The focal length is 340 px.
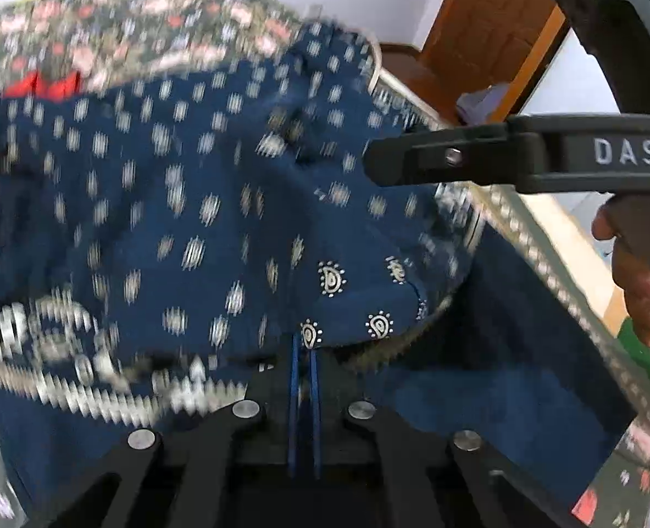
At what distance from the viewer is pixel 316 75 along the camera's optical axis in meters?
0.26

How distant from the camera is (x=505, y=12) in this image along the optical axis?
1.25 metres

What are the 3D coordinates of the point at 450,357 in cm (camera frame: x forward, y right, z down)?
(18.1, 7.3, 5.4)

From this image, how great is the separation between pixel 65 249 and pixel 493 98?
170.7 cm

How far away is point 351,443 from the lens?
7.2cm

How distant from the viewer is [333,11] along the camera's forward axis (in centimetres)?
140.6

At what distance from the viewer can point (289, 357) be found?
102 mm

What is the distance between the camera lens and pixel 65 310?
0.528 ft

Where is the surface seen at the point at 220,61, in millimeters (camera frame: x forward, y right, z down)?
(293, -106, -211)

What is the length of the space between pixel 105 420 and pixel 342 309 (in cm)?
13.6

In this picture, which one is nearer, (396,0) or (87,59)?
(87,59)

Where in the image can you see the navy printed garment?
[172,212]

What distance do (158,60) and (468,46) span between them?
1.90m

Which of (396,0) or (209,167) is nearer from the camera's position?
(209,167)

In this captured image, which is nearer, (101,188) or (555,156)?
(555,156)

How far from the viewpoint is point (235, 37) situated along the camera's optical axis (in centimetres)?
38.6

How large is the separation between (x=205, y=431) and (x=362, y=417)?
38 mm

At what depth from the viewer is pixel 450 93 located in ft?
5.60
